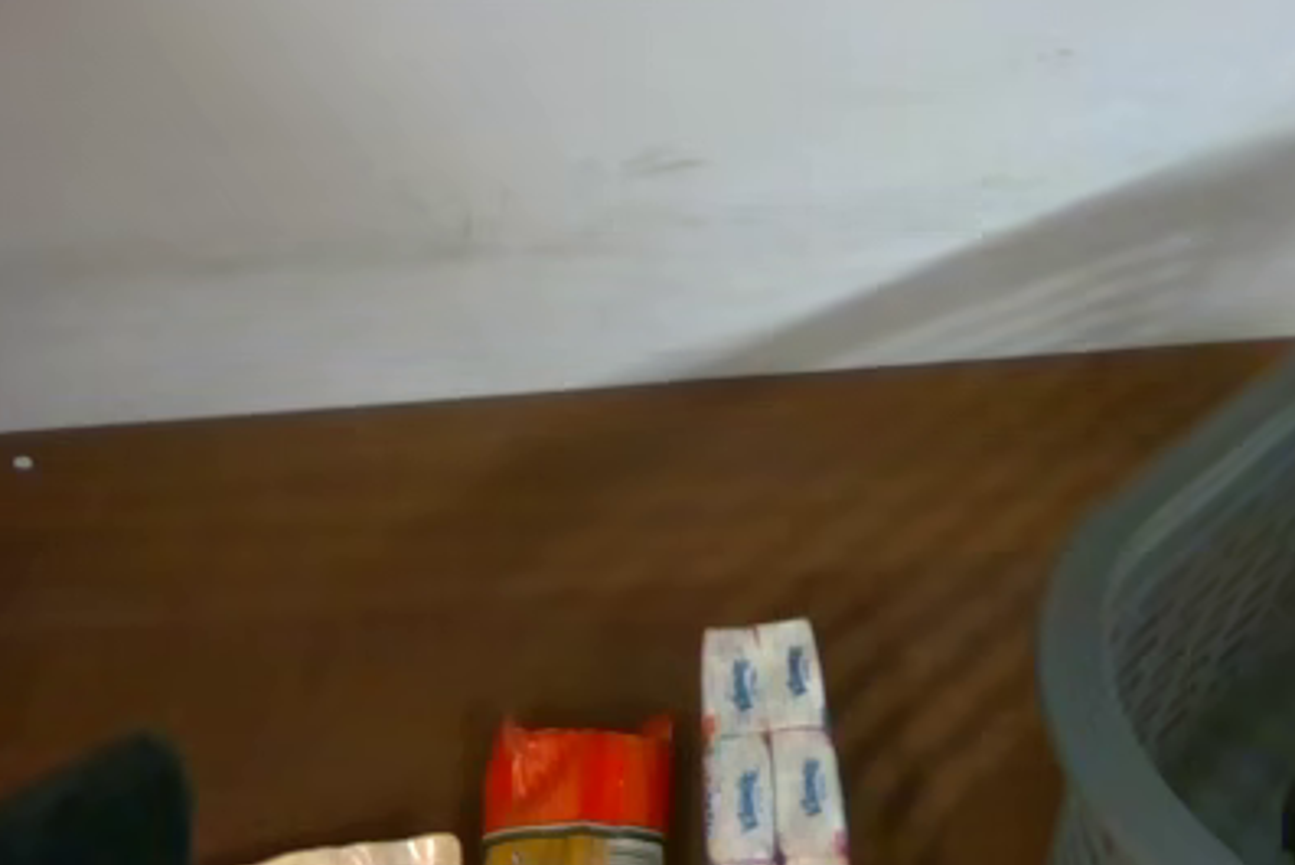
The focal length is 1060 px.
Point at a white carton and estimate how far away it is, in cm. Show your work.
Location: (742, 762)
Edges: (740, 736), (740, 863)
Apparent size = 863 - 736 = 127 px
Actual size ≈ 5.2 cm
Distance from the camera = focal length * actual size / apparent size = 1060 * 5.2 / 127 = 43.4 cm
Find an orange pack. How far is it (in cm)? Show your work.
Location: (572, 781)
Edges: (483, 852), (659, 861)
Apparent size = sqrt((659 - 483)^2 + (861 - 852)^2) = 176 px
Actual size ≈ 7.9 cm
Distance from the camera = focal length * actual size / apparent size = 1060 * 7.9 / 176 = 47.6 cm
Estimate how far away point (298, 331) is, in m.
0.63
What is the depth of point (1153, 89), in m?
0.56
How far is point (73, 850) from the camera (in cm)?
7.4
